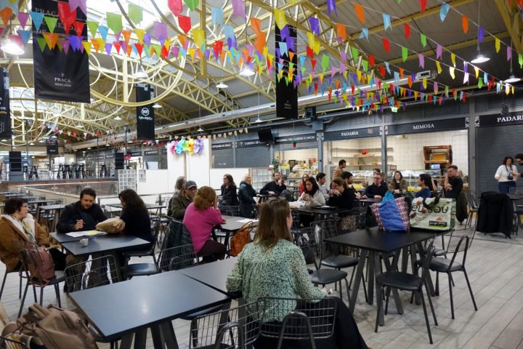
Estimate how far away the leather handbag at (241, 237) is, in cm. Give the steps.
Edges: (251, 225), (229, 249)
Physical size ≈ 36.4 cm
Apparent size = √((251 - 229)² + (249 - 225)²) = 33 px
Focal length ≈ 350 px
Depth = focal length × physical size / apparent size = 350 × 36.4 / 33 = 386.1 cm
